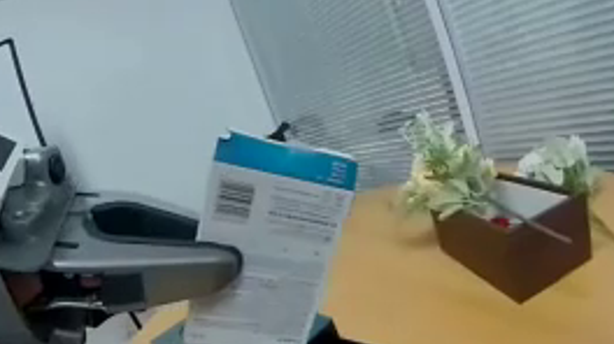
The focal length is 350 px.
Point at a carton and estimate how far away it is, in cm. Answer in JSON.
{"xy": [266, 245], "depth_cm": 20.8}
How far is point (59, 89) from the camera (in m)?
1.340
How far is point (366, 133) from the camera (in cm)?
125.5
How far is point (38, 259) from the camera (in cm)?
13.0
